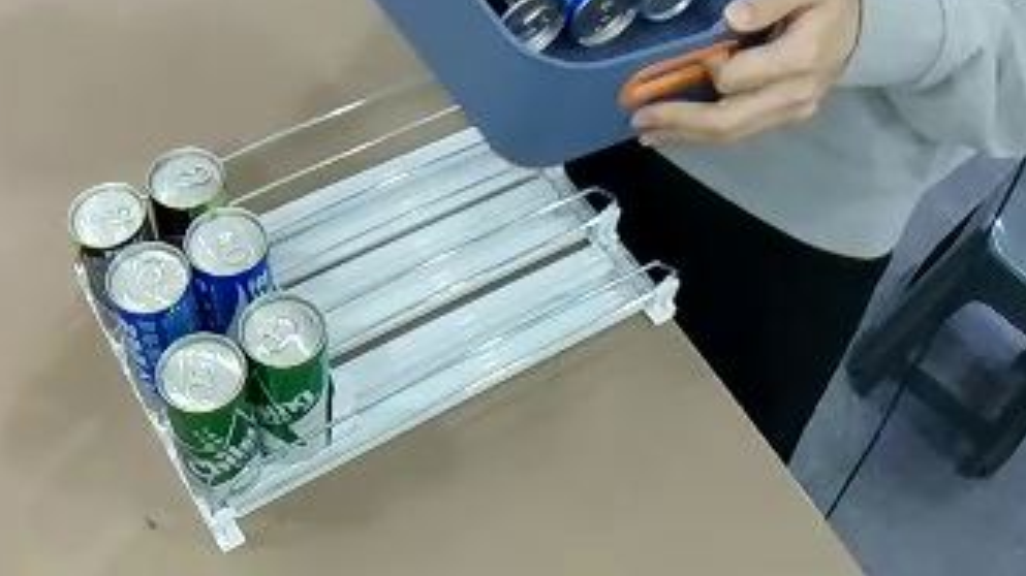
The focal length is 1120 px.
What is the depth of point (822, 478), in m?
1.813
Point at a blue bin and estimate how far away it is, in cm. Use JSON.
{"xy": [553, 106], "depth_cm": 58.4}
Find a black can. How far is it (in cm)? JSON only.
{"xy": [531, 10], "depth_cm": 60.1}
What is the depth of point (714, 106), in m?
0.581
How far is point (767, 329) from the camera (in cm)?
102.1
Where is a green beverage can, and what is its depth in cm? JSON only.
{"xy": [199, 376], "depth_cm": 61.7}
